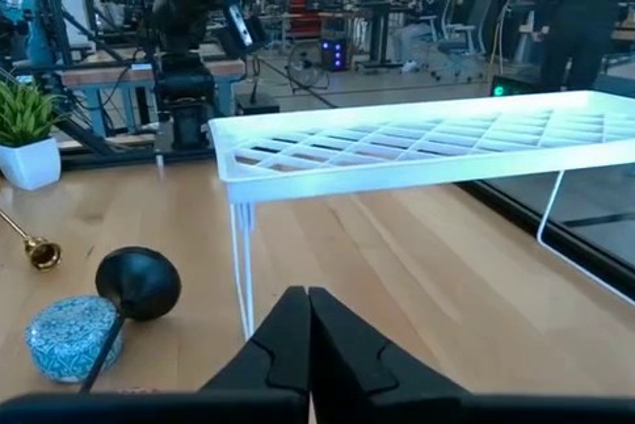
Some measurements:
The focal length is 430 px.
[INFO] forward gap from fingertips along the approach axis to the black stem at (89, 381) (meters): 0.141
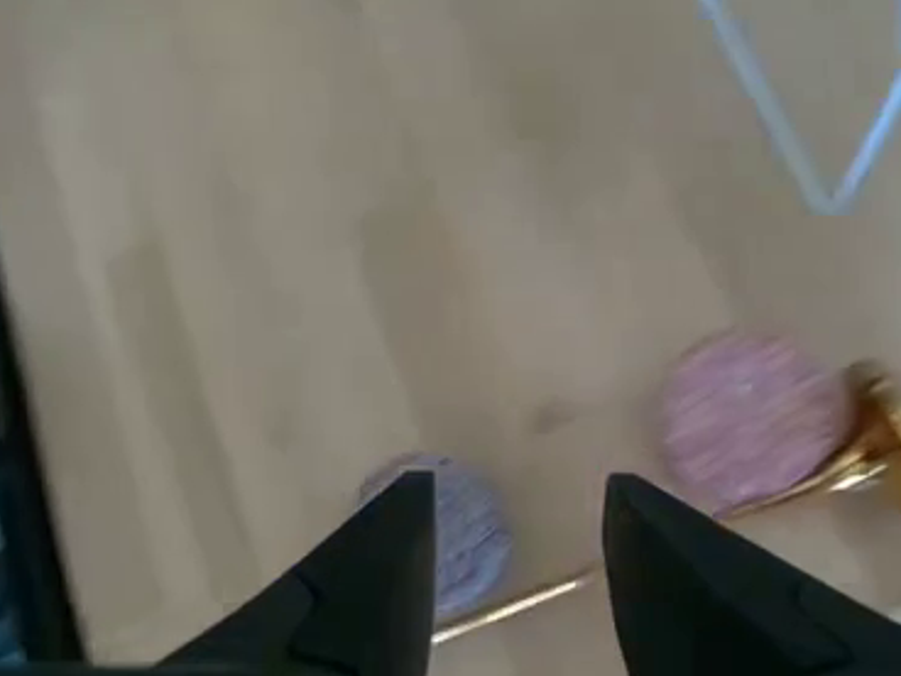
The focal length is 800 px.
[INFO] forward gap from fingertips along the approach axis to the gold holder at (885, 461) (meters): 0.148
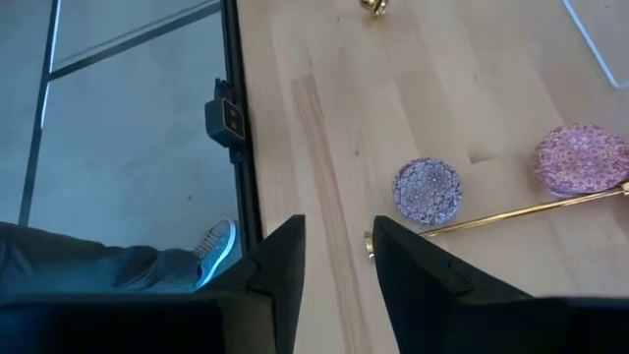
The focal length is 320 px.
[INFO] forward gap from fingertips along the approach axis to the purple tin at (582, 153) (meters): 0.160
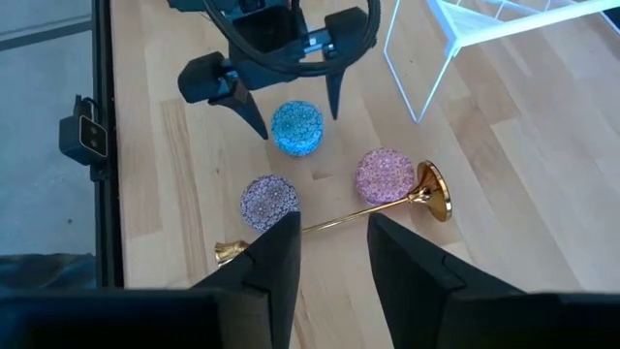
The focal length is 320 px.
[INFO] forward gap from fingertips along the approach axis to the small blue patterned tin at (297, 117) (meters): 0.274
